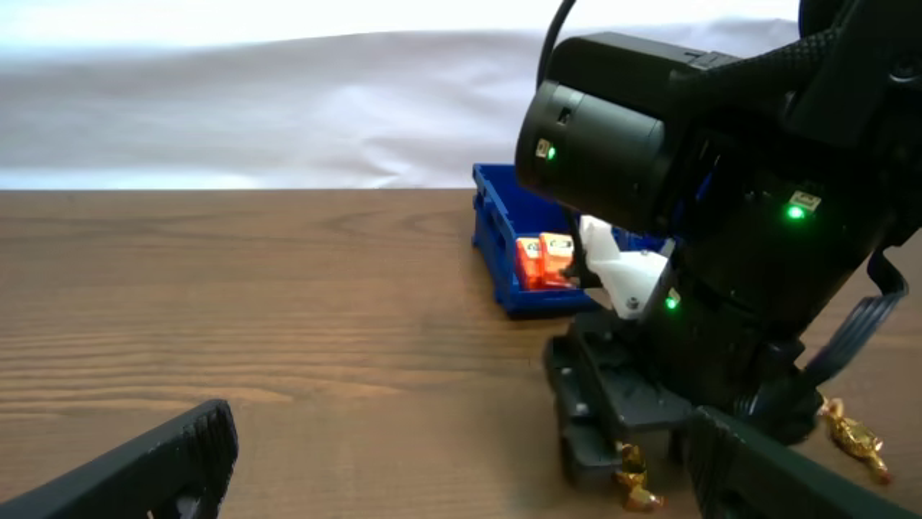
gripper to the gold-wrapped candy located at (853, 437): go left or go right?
Right.
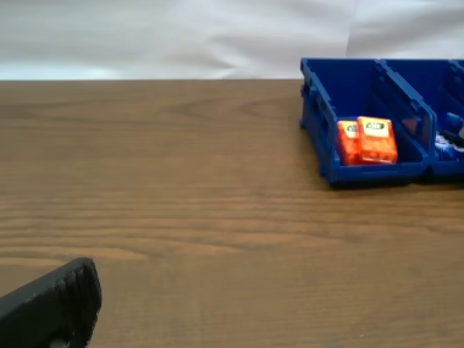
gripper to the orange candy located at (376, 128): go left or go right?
Right.
